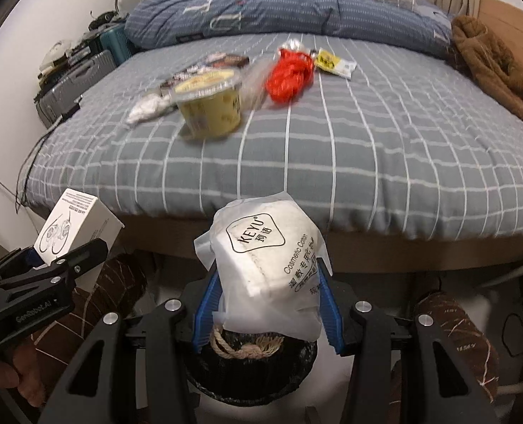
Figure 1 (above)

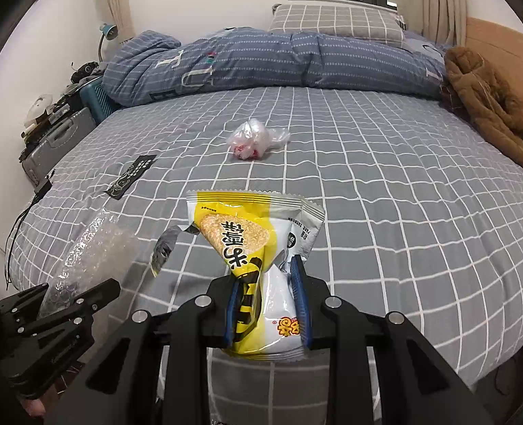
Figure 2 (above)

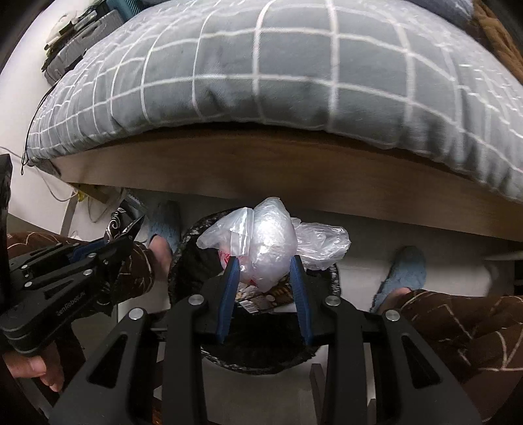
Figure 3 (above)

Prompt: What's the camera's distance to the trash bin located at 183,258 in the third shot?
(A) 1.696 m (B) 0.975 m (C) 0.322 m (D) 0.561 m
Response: C

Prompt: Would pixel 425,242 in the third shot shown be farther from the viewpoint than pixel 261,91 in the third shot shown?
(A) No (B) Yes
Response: B

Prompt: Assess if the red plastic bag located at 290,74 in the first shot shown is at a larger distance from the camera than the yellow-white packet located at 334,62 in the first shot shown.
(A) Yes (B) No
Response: B

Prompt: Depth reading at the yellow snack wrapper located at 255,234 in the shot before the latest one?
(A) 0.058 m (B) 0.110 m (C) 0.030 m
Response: B

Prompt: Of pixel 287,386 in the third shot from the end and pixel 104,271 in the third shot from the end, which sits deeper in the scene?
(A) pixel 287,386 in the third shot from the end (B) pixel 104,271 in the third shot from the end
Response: B

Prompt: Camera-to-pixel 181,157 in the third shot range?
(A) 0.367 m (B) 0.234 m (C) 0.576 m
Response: B

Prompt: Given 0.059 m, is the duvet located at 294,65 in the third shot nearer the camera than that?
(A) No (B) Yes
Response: A

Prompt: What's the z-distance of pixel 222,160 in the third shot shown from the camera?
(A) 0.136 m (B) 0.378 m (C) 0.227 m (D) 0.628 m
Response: C

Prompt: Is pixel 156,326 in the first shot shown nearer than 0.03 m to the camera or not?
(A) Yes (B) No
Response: B

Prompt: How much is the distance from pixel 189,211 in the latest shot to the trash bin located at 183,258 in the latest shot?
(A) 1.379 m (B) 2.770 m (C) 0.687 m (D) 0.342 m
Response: D

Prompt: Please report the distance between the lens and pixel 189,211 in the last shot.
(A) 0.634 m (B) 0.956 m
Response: A

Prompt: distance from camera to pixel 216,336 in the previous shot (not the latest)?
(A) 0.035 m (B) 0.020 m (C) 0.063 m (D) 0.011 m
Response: C

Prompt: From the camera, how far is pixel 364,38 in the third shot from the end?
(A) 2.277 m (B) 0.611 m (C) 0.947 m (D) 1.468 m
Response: B

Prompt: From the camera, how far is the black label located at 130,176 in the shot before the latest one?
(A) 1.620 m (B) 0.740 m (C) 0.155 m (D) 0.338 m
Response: D

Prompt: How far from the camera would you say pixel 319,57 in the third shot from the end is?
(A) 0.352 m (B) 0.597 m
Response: A

